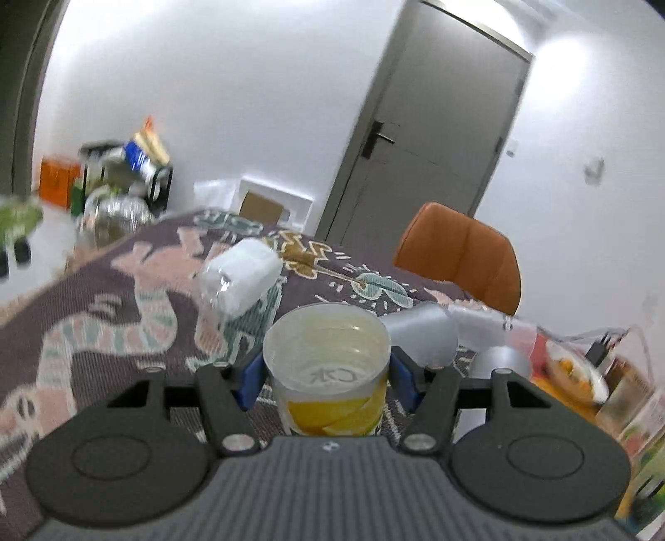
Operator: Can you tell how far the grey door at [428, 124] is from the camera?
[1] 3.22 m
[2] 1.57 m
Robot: [2]
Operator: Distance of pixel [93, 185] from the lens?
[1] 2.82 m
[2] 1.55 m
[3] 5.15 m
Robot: [2]
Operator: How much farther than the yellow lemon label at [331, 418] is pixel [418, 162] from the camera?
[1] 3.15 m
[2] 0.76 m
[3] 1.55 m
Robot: [3]
